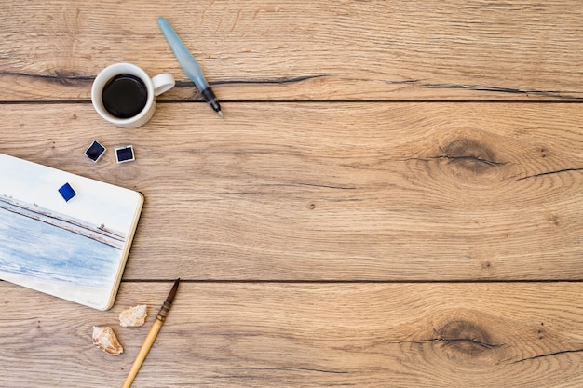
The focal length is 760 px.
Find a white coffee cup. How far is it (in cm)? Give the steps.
Pixel: (128, 97)
Opposite edges: (91, 100), (173, 86)
Apparent span = √((173 - 91)² + (100 - 86)²) = 83 px
Actual span ≈ 8.7 cm
Depth = focal length · actual span / apparent span = 760 · 8.7 / 83 = 79.7 cm
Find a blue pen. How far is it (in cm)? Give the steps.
Pixel: (189, 65)
Opposite edges: (159, 17), (223, 117)
Apparent span = √((223 - 159)² + (117 - 17)²) = 119 px
Actual span ≈ 12.9 cm
Depth = focal length · actual span / apparent span = 760 · 12.9 / 119 = 82.4 cm
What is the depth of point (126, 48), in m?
0.839
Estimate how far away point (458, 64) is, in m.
0.846
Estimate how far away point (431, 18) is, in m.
0.849
